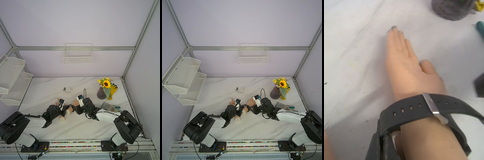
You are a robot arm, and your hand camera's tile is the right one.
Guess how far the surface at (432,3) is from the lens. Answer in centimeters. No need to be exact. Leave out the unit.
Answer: 35
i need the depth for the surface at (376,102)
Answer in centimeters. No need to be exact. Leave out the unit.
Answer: 17
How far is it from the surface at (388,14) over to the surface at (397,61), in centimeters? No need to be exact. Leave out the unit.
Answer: 17
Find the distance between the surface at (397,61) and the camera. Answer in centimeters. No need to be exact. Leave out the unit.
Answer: 18
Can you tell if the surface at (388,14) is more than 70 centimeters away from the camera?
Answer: no
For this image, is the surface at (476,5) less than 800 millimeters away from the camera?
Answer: yes
